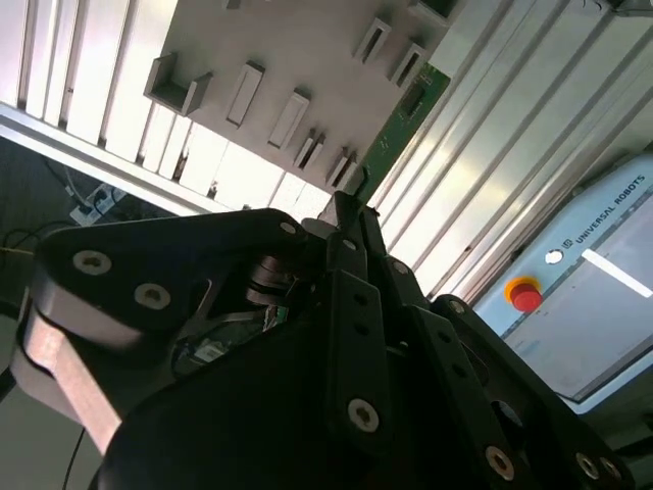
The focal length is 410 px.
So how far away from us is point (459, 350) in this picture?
9.4 centimeters.
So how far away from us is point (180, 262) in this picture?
8.5 centimeters.
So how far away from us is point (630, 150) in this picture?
38.5 centimeters.
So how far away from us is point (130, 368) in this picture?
7.2 centimeters.
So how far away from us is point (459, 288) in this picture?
47.9 centimeters.
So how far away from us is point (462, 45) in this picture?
34.6 centimeters.
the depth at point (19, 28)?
35.5 centimeters.
